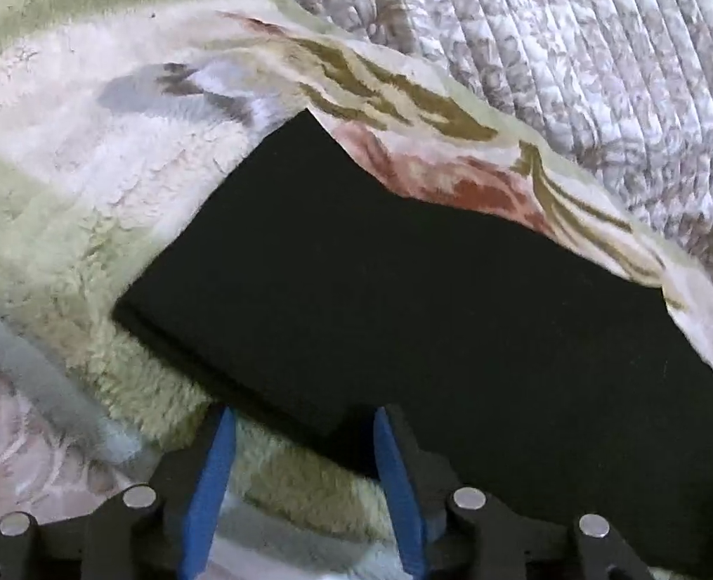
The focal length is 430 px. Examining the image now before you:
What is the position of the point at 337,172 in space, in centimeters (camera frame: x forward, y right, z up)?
(19.7, -0.8, 5.5)

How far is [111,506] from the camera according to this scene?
6.4 cm

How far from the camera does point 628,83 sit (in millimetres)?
446

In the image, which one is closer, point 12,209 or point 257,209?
point 12,209

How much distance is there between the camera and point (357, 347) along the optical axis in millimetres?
139

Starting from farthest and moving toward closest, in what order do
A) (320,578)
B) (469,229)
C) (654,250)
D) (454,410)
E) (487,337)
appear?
1. (654,250)
2. (469,229)
3. (487,337)
4. (454,410)
5. (320,578)

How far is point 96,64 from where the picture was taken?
0.584ft

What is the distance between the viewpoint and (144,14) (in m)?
0.22

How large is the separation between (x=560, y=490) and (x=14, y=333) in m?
0.19

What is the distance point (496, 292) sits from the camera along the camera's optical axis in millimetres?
196

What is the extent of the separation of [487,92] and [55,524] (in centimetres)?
56.6

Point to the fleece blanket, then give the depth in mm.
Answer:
[27,185], 118 mm

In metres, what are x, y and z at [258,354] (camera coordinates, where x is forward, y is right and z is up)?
(0.120, -0.028, -0.018)

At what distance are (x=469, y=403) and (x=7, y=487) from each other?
0.15m

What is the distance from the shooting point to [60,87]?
0.16m

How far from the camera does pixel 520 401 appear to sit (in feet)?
0.52

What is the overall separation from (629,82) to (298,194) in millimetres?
538

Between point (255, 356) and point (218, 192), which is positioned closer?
point (255, 356)
